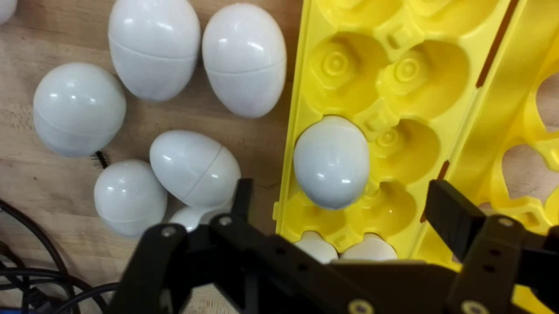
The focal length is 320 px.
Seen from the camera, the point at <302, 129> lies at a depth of 18.7cm.
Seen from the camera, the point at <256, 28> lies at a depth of 15.9cm.
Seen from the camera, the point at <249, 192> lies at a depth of 13.8cm.
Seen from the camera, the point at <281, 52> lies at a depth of 16.8cm.
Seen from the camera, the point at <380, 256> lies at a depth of 23.4cm.
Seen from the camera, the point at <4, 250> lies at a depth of 27.3cm.
